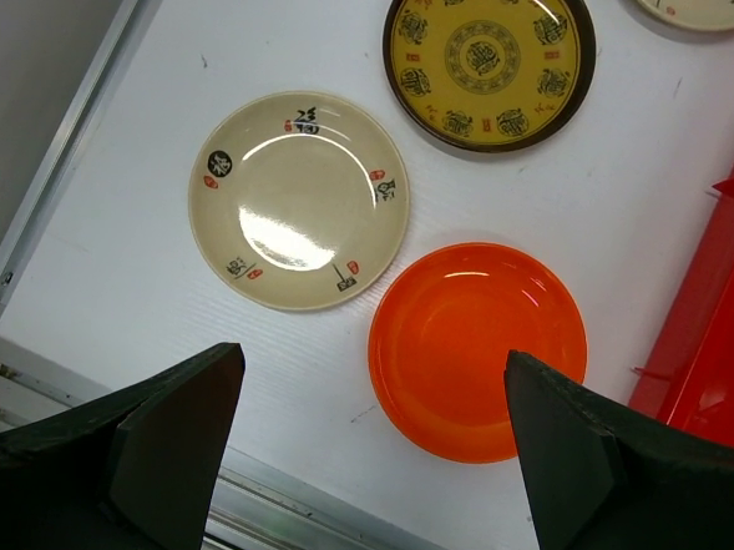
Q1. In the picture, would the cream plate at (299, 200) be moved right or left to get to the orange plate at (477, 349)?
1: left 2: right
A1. 2: right

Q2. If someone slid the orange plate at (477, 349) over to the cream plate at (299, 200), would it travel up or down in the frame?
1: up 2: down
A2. 1: up

